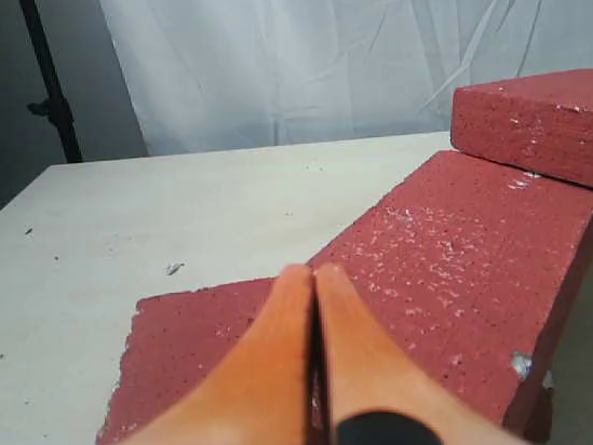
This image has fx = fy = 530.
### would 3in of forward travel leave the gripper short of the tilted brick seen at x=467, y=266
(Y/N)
Y.

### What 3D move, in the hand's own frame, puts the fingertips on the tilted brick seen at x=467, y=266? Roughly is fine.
Right by 0.08m, then down by 0.08m, then forward by 0.14m.

